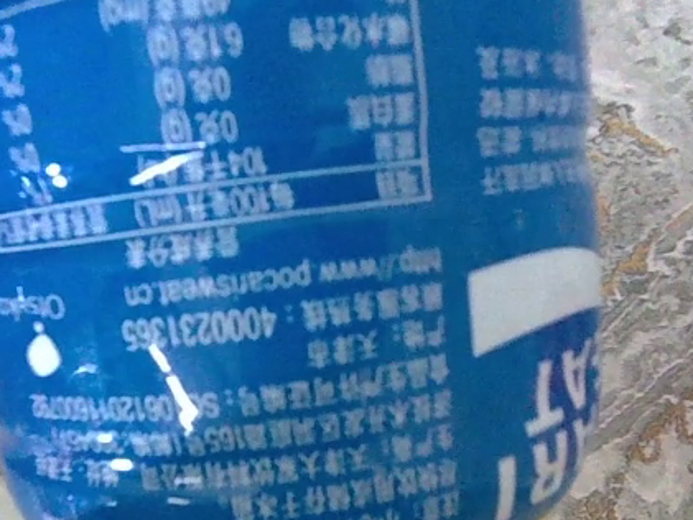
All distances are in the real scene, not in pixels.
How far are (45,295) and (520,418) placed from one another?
4.5cm

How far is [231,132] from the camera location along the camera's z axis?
0.051 metres

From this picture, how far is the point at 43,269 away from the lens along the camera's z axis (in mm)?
55

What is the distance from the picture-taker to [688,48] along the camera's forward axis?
0.352 ft

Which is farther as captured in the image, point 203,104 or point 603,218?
point 603,218

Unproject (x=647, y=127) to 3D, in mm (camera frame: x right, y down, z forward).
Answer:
(49, -21, 108)

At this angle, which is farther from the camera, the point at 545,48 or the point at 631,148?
the point at 631,148

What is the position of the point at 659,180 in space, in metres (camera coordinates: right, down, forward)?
(0.051, -0.013, 0.108)

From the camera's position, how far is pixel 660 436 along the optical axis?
112 mm

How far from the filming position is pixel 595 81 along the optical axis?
0.348 ft

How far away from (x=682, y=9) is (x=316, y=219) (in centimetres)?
8.6

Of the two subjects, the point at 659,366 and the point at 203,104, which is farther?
the point at 659,366

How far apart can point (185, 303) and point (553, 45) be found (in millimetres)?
44

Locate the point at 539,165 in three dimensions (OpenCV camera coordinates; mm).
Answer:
(18, -9, 63)

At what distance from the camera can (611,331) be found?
0.109 metres

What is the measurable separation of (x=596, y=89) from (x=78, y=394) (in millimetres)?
91

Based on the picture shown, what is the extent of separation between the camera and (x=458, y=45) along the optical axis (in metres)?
0.057

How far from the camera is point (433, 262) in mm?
56

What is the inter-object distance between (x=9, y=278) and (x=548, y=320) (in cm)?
5.1

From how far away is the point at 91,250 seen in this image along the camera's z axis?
0.174 ft

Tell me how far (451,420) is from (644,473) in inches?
2.91
